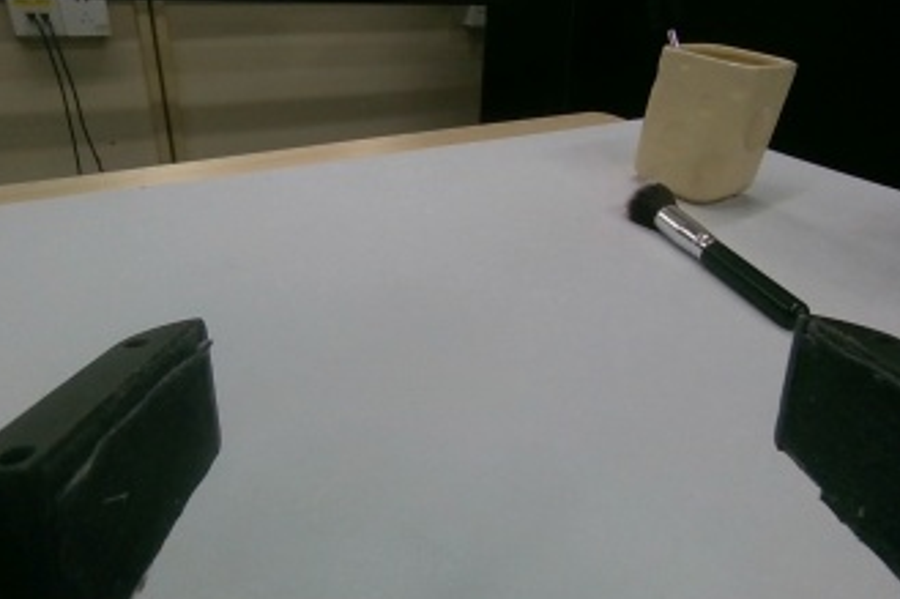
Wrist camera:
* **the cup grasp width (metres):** 0.094
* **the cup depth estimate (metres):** 0.432
